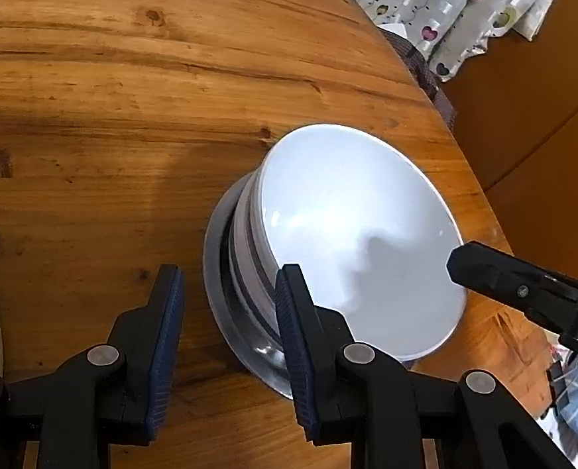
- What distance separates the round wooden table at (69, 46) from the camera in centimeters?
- 22.7 cm.
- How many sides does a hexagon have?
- Six sides
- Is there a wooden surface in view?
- Yes, it is
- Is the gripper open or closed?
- Open, fingers apart
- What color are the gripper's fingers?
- Black
